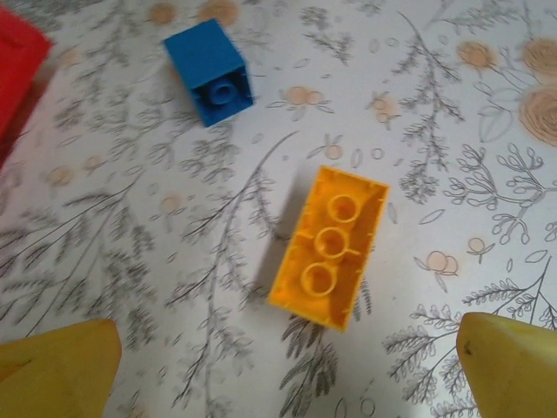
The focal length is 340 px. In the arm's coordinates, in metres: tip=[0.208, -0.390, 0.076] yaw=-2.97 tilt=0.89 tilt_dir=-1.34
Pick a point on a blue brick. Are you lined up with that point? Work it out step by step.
Blue brick: at (210, 65)
Spot straight below the gripper: (297, 344)
Offset right in the image: about -0.038 m
Offset up in the image: about 0.126 m
Image right, in the arm's axes = (cos(yaw), sin(yaw)) = (cos(-2.97), sin(-2.97)) = (-0.985, -0.171)
Image up, in the arm's axes = (-sin(yaw), cos(yaw)) = (0.171, -0.985)
Move = offset right * image right + offset up * image up = -0.038 * (-0.985, -0.171) + 0.126 * (0.171, -0.985) = (0.059, -0.118) m
Target = tip + move = (0.208, -0.390) + (0.059, -0.118) = (0.267, -0.508) m
Length of the move = sqrt(0.059^2 + (-0.118)^2) = 0.132 m
Lined up (within 0.02 m)? 0.132 >= 0.02, so no
